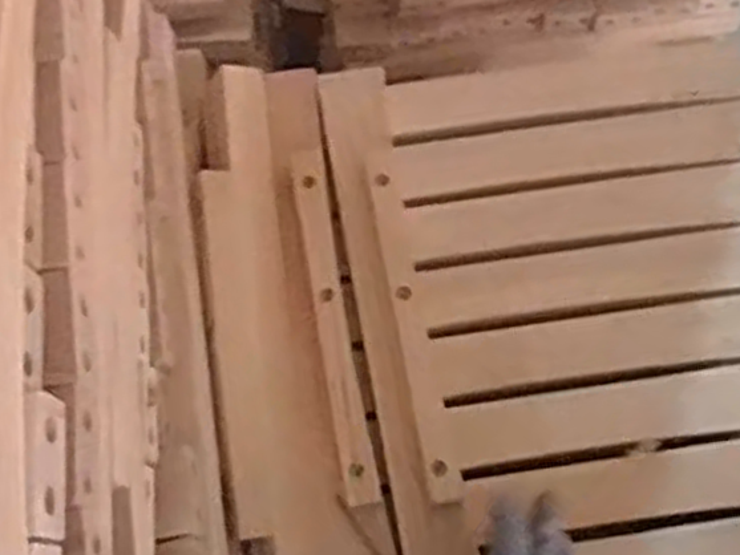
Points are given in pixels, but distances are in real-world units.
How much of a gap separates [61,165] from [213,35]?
1.329 ft

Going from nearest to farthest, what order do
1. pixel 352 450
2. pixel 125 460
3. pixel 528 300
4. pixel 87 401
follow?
pixel 87 401
pixel 125 460
pixel 352 450
pixel 528 300

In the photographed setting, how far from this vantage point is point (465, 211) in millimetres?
657

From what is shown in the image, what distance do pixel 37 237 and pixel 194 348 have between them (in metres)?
0.217

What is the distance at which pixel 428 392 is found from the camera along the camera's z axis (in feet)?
1.983

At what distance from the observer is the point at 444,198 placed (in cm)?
65.6

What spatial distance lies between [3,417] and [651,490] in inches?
17.74

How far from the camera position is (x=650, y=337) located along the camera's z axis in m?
0.638

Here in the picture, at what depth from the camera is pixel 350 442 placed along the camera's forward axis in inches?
22.93

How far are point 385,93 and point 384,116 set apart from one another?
2.0cm

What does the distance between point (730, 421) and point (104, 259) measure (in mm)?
413

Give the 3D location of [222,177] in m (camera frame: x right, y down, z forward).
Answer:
(-0.094, -0.064, 0.624)

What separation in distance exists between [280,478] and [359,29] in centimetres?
43.6

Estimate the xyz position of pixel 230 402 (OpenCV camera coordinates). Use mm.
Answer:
(-85, 76, 591)

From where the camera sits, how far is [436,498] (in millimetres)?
564

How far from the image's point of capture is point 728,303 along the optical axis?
2.102 feet

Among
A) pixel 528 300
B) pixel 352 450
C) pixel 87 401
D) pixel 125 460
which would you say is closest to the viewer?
pixel 87 401

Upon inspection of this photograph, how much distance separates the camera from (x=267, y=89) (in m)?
0.648

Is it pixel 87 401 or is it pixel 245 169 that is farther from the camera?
pixel 245 169

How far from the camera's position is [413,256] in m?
0.636

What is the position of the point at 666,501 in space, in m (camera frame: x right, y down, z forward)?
(0.193, 0.146, 0.625)

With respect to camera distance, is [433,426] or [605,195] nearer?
[433,426]
